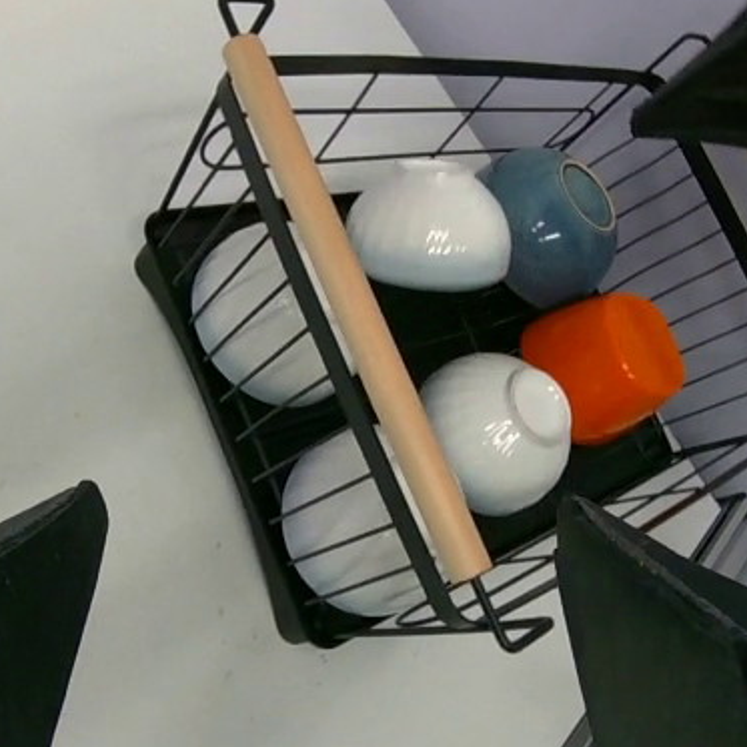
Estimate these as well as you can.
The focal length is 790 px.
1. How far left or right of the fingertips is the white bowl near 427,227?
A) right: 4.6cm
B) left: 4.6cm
A
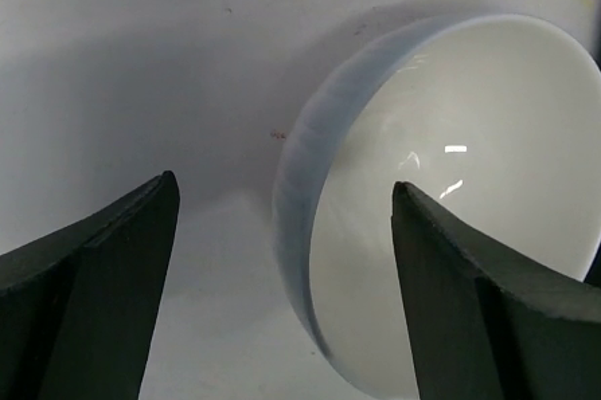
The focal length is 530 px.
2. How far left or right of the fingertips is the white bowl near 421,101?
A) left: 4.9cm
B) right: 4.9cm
B
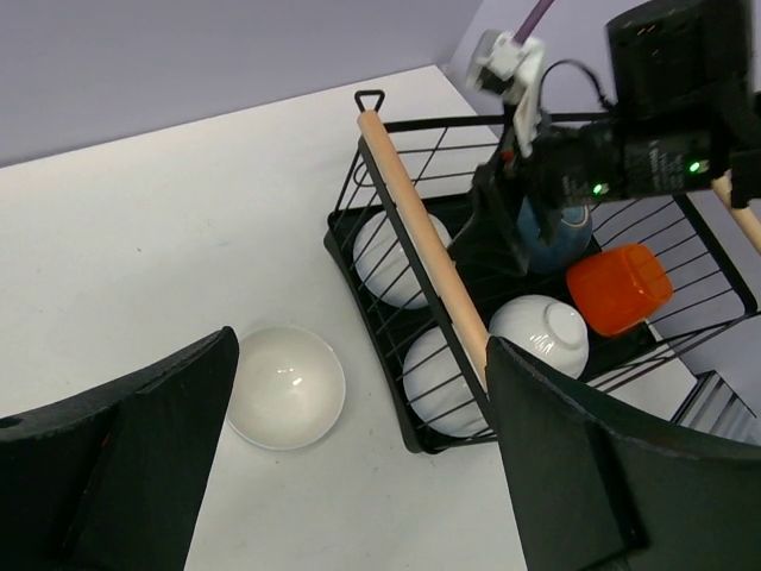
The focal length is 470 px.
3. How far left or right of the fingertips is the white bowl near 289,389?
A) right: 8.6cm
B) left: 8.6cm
B
